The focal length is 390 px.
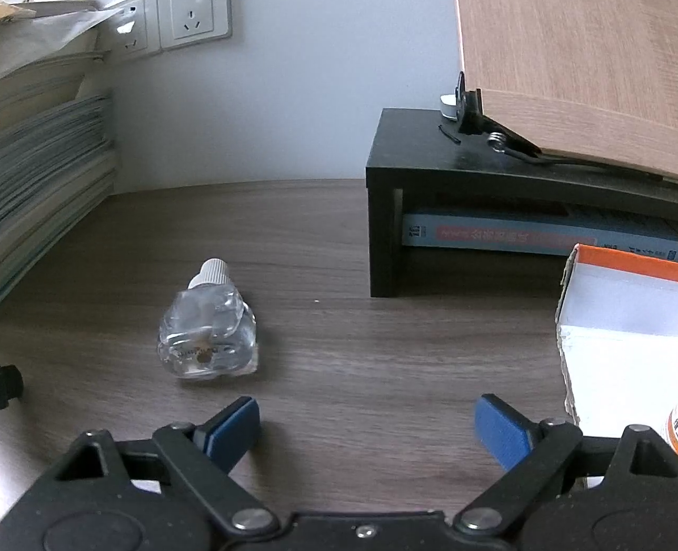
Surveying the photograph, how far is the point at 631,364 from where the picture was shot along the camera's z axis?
149 mm

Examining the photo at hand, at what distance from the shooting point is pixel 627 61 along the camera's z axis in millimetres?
188

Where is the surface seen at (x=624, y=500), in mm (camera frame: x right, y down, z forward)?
(49, 38, 46)

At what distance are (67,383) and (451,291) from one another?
222 millimetres

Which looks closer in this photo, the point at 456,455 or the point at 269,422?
the point at 456,455

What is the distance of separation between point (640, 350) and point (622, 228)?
0.115 m

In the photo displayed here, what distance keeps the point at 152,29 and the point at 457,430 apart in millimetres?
481

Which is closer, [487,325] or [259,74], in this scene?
[487,325]

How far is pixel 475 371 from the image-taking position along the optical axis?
0.535 ft

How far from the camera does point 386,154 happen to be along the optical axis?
7.81 inches

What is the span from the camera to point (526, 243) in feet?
0.810

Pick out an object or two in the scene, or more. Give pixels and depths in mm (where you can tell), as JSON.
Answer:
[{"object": "wooden clipboard", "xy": [616, 52], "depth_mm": 189}, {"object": "small clear bottle", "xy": [207, 331]}, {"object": "black desk riser", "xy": [469, 204], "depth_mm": 258}]

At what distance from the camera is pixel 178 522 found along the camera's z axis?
0.165 feet

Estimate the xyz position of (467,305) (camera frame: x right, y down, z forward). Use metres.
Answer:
(0.070, 0.016, 0.205)

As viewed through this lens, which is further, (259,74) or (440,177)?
(259,74)

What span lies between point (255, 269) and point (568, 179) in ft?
0.637

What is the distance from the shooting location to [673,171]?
0.551 feet

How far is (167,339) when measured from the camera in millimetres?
160
